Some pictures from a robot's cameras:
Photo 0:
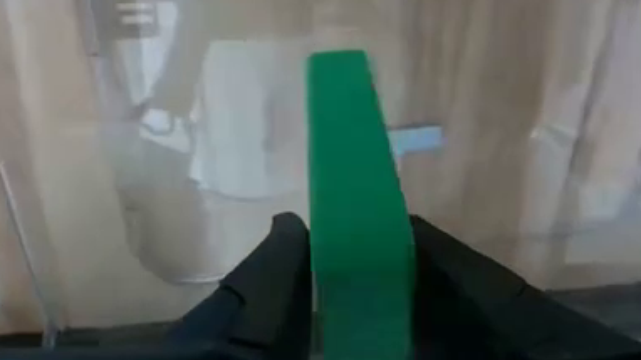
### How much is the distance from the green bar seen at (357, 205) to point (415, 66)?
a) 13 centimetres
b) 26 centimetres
a) 13 centimetres

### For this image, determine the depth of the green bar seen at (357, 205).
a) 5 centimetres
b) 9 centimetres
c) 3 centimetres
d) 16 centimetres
b) 9 centimetres

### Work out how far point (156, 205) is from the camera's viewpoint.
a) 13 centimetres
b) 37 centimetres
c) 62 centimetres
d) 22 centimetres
d) 22 centimetres

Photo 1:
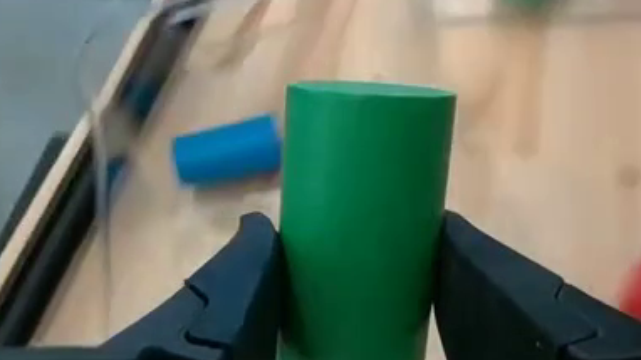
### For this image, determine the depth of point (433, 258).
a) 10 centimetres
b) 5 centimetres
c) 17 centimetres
a) 10 centimetres

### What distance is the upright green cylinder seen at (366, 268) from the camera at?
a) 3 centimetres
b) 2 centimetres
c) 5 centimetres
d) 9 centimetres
d) 9 centimetres

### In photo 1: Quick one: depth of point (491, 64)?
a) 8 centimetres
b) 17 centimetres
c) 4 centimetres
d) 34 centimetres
d) 34 centimetres

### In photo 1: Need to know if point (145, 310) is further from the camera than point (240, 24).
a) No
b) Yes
a) No

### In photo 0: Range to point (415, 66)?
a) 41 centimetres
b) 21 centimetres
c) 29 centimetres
b) 21 centimetres

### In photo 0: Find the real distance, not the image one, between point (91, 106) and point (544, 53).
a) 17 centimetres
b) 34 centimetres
a) 17 centimetres

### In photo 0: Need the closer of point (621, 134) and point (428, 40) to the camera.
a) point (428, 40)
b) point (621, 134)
a) point (428, 40)

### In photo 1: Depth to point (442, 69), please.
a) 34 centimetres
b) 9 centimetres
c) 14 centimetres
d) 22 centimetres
a) 34 centimetres

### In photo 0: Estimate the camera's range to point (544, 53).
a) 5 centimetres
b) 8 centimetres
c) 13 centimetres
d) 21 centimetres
d) 21 centimetres

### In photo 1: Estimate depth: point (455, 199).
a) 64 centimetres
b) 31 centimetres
b) 31 centimetres

